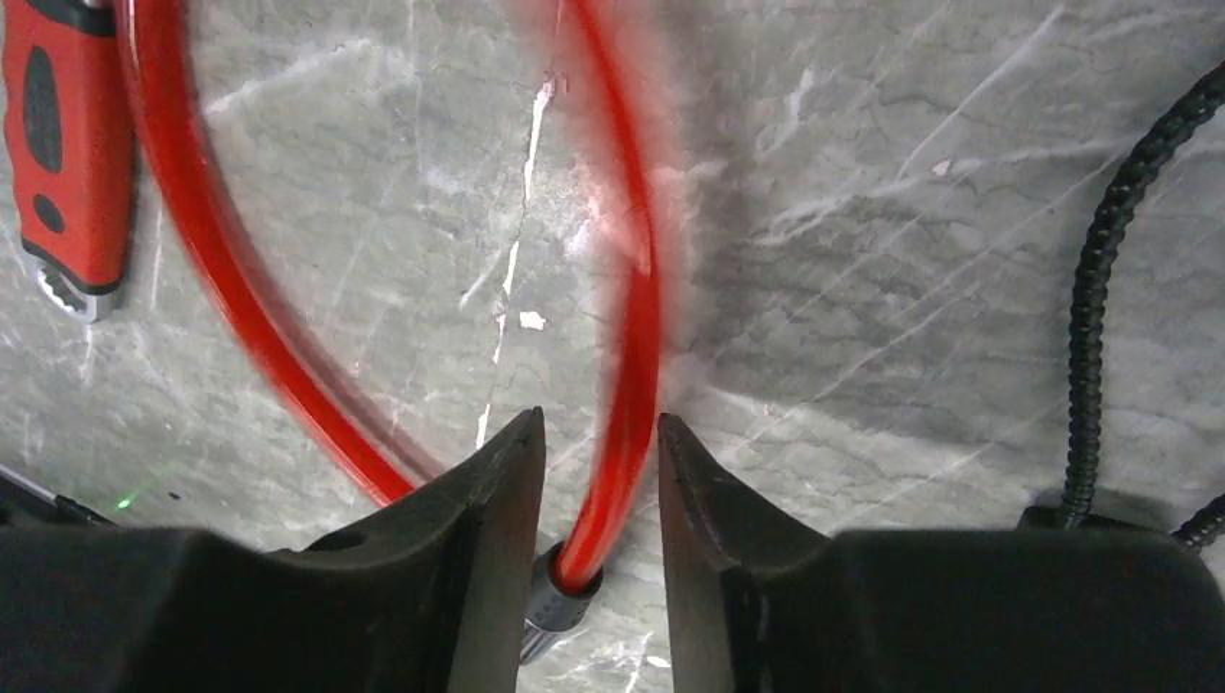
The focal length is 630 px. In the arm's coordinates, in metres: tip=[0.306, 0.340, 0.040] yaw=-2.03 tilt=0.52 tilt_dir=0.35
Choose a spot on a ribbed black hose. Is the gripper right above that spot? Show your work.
Ribbed black hose: pixel (1192, 111)
Spot straight below the gripper: (634, 376)
Gap right in the image ~ 0.096 m
Gap up in the image ~ 0.072 m
Image right, in the arm's axes = (cos(yaw), sin(yaw)) = (cos(-2.03), sin(-2.03)) = (-0.443, -0.896)
Image up, in the arm's axes = (-sin(yaw), cos(yaw)) = (0.896, -0.443)
Move = gap right * image right + gap up * image up = 0.096 * (-0.443, -0.896) + 0.072 * (0.896, -0.443) = (0.022, -0.118) m
New position = tip + move = (0.306, 0.340) + (0.022, -0.118) = (0.328, 0.222) m
Distance to move = sqrt(0.022**2 + (-0.118)**2) = 0.120 m
Lined up (within 0.02 m)? 0.120 >= 0.02, so no
